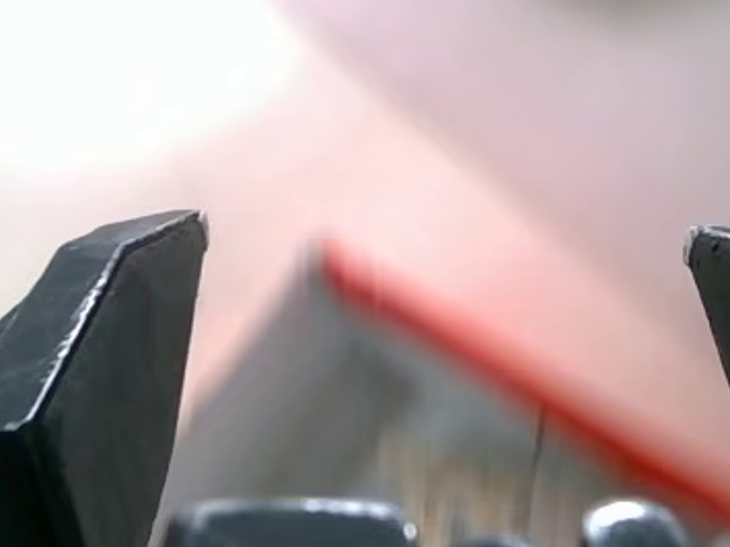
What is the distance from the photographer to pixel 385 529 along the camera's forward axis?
0.183ft

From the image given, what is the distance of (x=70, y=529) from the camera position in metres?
0.064

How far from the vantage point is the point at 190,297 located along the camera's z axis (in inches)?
3.90

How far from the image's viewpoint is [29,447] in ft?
0.196

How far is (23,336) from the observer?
0.067m

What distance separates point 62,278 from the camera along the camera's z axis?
0.239 feet

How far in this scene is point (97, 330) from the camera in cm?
6.9

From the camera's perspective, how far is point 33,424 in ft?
0.195
